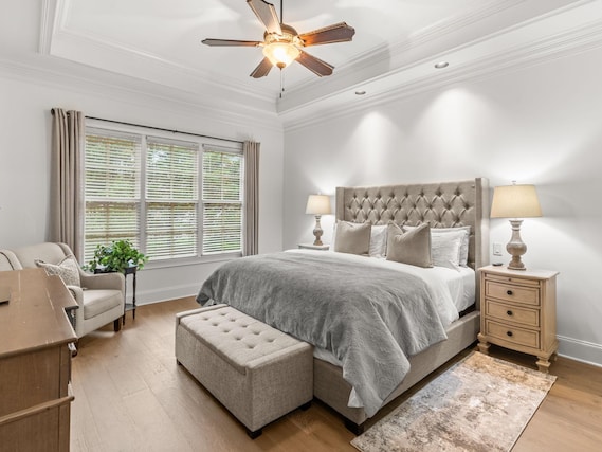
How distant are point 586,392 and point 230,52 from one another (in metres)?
4.63

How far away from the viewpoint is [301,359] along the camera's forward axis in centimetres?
204

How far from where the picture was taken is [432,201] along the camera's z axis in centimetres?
368

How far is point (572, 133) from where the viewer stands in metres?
2.75

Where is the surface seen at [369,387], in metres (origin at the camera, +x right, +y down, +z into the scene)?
(0.39, 0.92, 1.80)

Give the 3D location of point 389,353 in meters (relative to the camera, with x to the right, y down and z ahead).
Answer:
(0.55, 0.78, 1.94)

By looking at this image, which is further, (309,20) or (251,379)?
(309,20)

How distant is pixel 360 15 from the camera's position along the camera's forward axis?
9.97ft

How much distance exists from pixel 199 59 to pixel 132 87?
975mm

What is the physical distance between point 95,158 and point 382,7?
12.3 ft

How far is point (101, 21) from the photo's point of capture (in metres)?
3.19

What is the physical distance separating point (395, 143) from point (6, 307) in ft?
13.1

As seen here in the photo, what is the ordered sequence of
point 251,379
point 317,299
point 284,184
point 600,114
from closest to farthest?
point 251,379 < point 317,299 < point 600,114 < point 284,184

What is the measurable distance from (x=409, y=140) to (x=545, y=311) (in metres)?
2.39

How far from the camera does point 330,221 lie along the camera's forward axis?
16.8 feet

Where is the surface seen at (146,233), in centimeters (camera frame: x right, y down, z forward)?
(-216, 11, 458)

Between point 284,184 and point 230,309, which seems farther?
point 284,184

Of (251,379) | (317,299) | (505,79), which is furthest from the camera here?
(505,79)

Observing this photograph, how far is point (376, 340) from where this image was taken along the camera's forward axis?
194cm

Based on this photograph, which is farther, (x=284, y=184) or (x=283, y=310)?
(x=284, y=184)

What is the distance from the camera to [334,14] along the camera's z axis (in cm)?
302

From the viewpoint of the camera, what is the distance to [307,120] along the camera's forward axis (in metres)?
5.41

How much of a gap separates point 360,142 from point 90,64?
3352 mm
